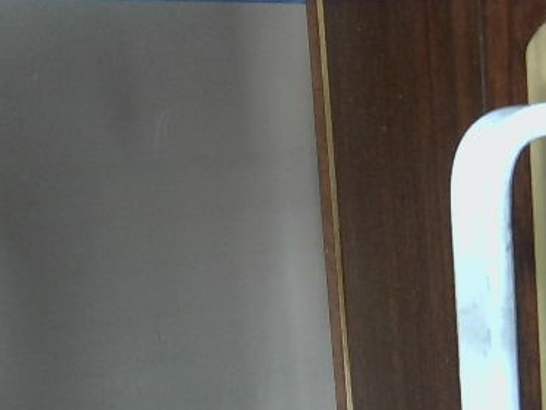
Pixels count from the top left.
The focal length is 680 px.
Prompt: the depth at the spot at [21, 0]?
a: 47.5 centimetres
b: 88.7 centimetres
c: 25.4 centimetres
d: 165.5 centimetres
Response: c

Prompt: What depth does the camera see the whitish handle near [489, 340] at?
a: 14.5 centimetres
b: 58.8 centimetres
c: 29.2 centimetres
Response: a

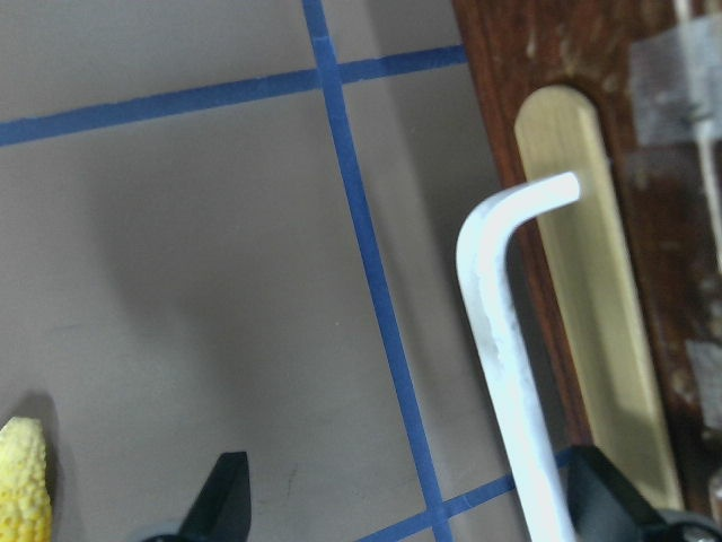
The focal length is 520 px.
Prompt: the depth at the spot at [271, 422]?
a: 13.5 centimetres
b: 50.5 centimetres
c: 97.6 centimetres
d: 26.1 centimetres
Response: d

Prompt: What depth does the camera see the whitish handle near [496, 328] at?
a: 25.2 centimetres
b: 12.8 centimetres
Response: b

